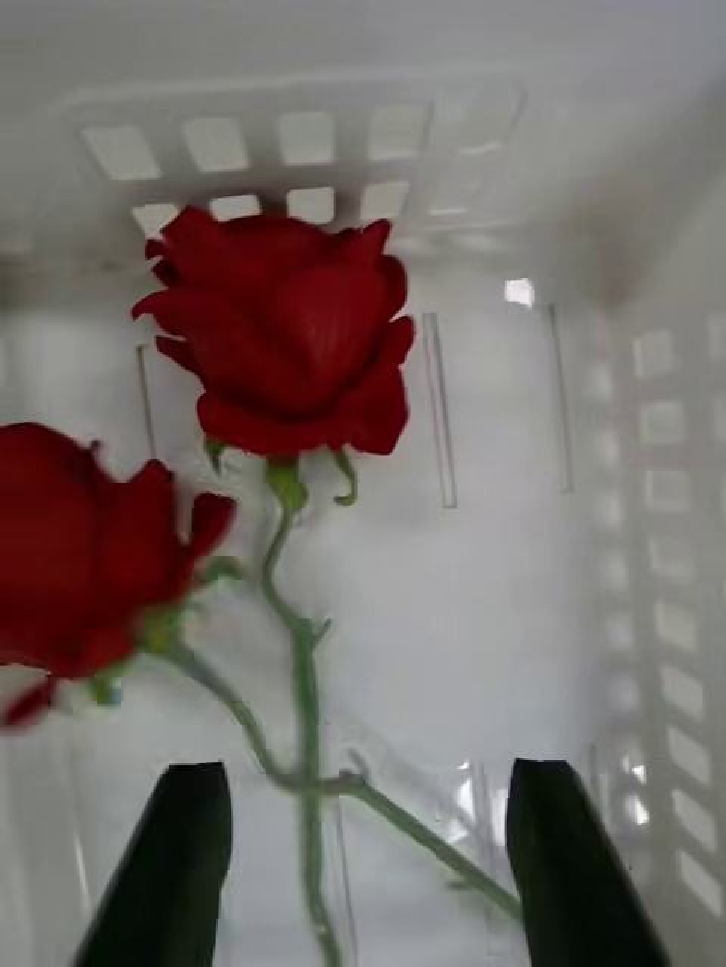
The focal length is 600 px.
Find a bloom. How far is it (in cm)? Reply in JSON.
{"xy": [280, 337], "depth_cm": 16.6}
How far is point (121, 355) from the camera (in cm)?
22.5
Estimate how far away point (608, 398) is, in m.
0.240
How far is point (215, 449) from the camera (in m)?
0.226
